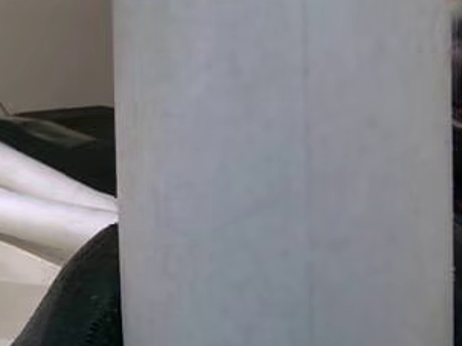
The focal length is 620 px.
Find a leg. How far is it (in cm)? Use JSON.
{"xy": [279, 177], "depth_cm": 5.9}
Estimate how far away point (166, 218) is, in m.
0.06
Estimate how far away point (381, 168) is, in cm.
6.0
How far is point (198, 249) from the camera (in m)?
0.06
